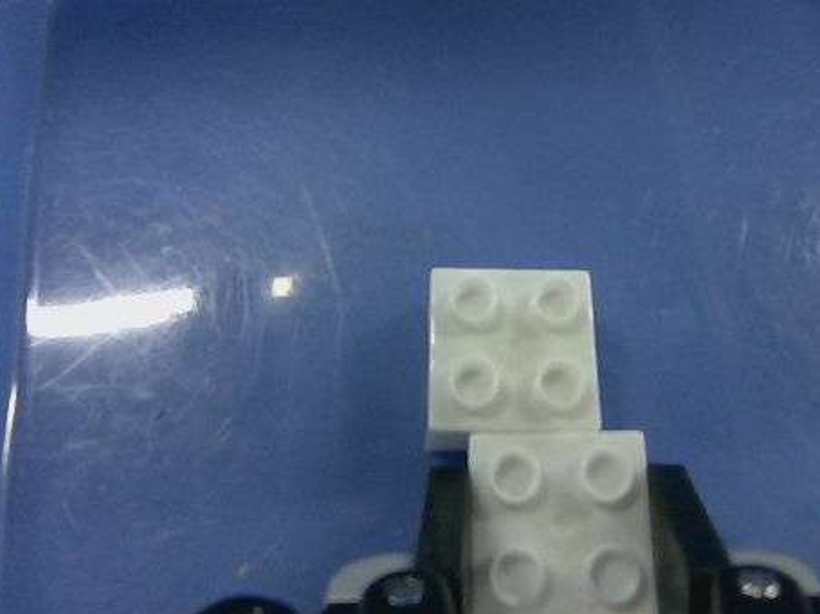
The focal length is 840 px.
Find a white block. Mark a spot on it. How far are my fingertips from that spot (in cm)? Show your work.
Where the fingertips would meet: at (557, 517), depth ~ 16.0 cm
White block: at (557, 530), depth ~ 14.3 cm
Forward = object depth - fingertip depth = 14.3 - 16.0 = -1.7 cm
Right of the fingertips ~ -0.1 cm
Down from the fingertips ~ -0.4 cm
Straight-line distance = sqrt(forward**2 + right**2 + down**2) = sqrt((-1.7)**2 + (-0.1)**2 + (-0.4)**2) = 1.7 cm
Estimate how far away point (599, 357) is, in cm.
18.2
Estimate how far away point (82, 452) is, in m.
0.161
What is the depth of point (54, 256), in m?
0.178
